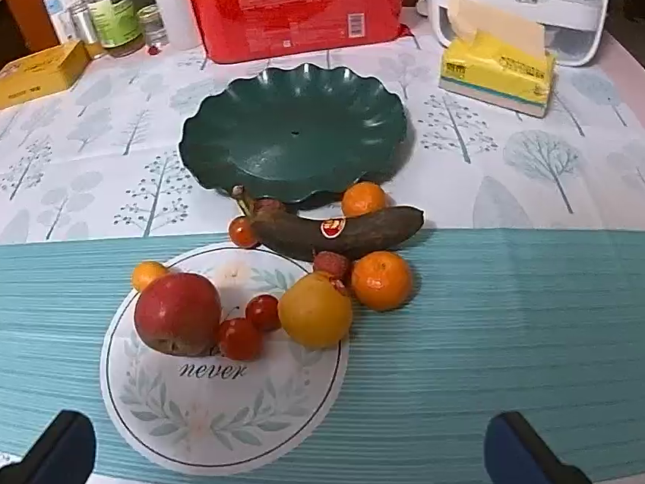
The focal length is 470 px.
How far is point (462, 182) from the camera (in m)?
0.424
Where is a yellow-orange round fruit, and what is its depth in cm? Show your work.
Position in the image: (383, 282)
Opposite edges: (351, 280), (412, 280)
Size in pixels = 412 - 351 = 61 px
Real size: about 4.6 cm
Depth = focal length * real size / size in pixels = 470 * 4.6 / 61 = 35.4 cm
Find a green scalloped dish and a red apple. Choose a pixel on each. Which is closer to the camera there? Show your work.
Green scalloped dish: pixel (294, 134), depth: about 48.5 cm
Red apple: pixel (175, 317), depth: about 31.4 cm
Comparison: 31.4 < 48.5
Closer to the camera: red apple
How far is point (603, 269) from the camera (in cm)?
34.5
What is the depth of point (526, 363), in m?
0.313
